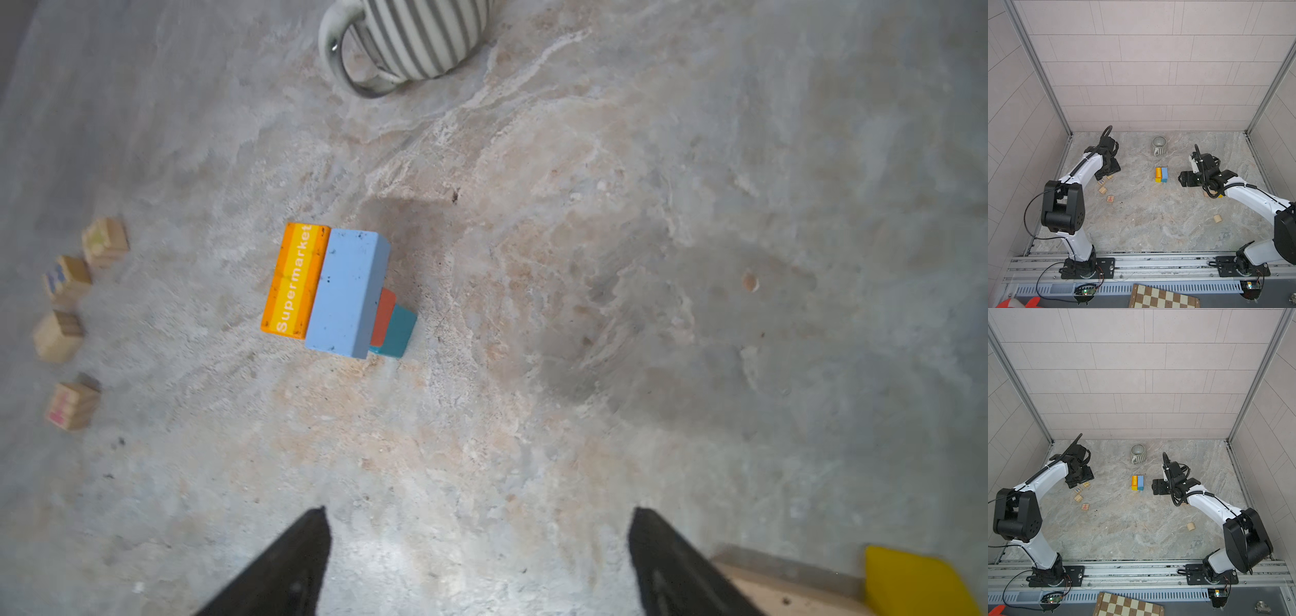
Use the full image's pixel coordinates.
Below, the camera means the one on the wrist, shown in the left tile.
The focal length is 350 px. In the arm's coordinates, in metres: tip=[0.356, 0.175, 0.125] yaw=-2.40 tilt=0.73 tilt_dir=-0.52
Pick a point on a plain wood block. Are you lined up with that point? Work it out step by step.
Plain wood block: at (775, 586)
Where the gripper would land if lowered straight down: (523, 469)
Offset right in the image ≈ 0.112 m
Offset up in the image ≈ -0.041 m
Image right, in the arm's axes = (cos(yaw), sin(yaw)) = (cos(-2.40), sin(-2.40)) = (-0.737, -0.675)
Image up, in the arm's axes = (-sin(yaw), cos(yaw)) = (0.675, -0.737)
Move = offset right × image right + offset up × image up = 0.112 × (-0.737, -0.675) + (-0.041) × (0.675, -0.737) = (-0.110, -0.045) m
New position = tip + move = (0.356, 0.175) + (-0.110, -0.045) = (0.246, 0.130) m
Distance to move = √((-0.110)² + (-0.045)²) = 0.119 m
Lined up (within 0.02 m)? 0.119 ≥ 0.02, so no
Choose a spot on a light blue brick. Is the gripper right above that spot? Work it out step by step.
Light blue brick: at (347, 292)
Where the gripper would land if lowered straight down: (523, 469)
Offset right in the image ≈ -0.077 m
Offset up in the image ≈ 0.085 m
Image right, in the arm's axes = (cos(yaw), sin(yaw)) = (cos(-2.40), sin(-2.40)) = (-0.737, -0.675)
Image up, in the arm's axes = (-sin(yaw), cos(yaw)) = (0.675, -0.737)
Move = offset right × image right + offset up × image up = -0.077 × (-0.737, -0.675) + 0.085 × (0.675, -0.737) = (0.114, -0.011) m
New position = tip + move = (0.356, 0.175) + (0.114, -0.011) = (0.470, 0.164) m
Distance to move = √(0.114² + (-0.011)²) = 0.115 m
Lined up (within 0.02 m)? 0.115 ≥ 0.02, so no
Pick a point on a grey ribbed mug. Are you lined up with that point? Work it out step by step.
Grey ribbed mug: at (416, 38)
Where the gripper would land if lowered straight down: (523, 469)
Offset right in the image ≈ -0.046 m
Offset up in the image ≈ 0.234 m
Image right, in the arm's axes = (cos(yaw), sin(yaw)) = (cos(-2.40), sin(-2.40)) = (-0.737, -0.675)
Image up, in the arm's axes = (-sin(yaw), cos(yaw)) = (0.675, -0.737)
Move = offset right × image right + offset up × image up = -0.046 × (-0.737, -0.675) + 0.234 × (0.675, -0.737) = (0.192, -0.141) m
New position = tip + move = (0.356, 0.175) + (0.192, -0.141) = (0.548, 0.034) m
Distance to move = √(0.192² + (-0.141)²) = 0.238 m
Lined up (within 0.02 m)? 0.238 ≥ 0.02, so no
